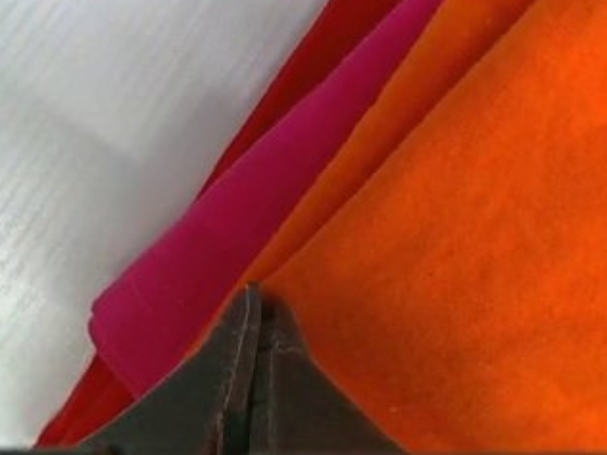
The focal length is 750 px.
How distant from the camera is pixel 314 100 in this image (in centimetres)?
15.4

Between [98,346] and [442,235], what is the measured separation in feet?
0.265

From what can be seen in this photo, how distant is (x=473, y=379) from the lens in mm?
139

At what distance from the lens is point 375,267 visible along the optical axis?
0.137 metres

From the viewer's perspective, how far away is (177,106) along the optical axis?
0.179m

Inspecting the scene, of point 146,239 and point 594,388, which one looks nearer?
point 594,388

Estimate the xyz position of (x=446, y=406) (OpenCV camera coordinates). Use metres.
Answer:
(0.027, 0.033, 0.140)

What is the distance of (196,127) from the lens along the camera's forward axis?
18.1cm

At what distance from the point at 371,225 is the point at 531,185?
30 mm

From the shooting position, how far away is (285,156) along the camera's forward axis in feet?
0.503

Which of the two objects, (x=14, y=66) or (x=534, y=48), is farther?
(x=14, y=66)

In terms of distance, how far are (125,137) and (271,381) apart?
95mm

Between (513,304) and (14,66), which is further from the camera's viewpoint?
(14,66)

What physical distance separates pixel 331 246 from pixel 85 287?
7.7 centimetres

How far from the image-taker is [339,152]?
0.474ft

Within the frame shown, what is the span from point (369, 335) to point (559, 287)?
3.6 cm

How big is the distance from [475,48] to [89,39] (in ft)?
0.286

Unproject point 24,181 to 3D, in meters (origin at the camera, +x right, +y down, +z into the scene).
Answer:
(-0.066, -0.011, 0.177)

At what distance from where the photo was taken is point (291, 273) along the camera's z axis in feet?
0.456

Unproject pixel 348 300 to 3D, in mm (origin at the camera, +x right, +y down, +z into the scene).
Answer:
(8, 13, 138)

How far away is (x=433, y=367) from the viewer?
0.139 metres
